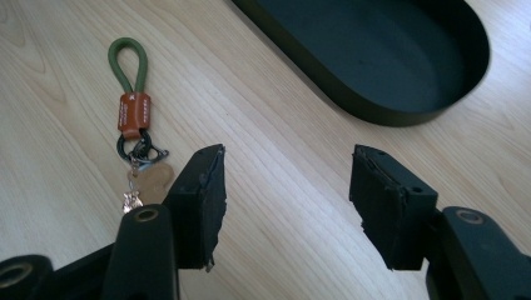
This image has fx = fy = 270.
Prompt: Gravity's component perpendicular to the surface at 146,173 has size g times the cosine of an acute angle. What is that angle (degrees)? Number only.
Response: 5

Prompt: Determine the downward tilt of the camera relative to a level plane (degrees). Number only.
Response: 71

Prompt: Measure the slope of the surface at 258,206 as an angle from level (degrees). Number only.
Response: 0

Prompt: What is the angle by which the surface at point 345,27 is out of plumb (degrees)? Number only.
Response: 89

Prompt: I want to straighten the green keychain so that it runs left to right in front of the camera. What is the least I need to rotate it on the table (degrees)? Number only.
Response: 75

